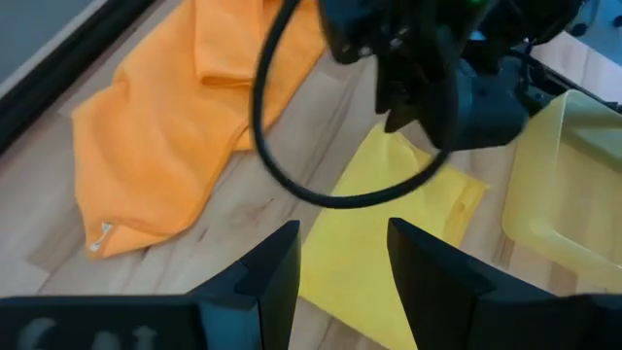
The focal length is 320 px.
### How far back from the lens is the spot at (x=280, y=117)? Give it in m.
The camera is 0.339 m from the spot at (x=280, y=117).

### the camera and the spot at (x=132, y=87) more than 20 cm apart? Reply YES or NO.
YES

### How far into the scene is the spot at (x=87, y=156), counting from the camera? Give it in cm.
That's 26.6 cm.

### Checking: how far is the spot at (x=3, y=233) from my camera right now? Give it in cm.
Somewhere near 25.3 cm.

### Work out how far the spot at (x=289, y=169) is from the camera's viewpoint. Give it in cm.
Somewhere near 32.5 cm.

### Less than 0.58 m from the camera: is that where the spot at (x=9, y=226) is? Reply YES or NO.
YES

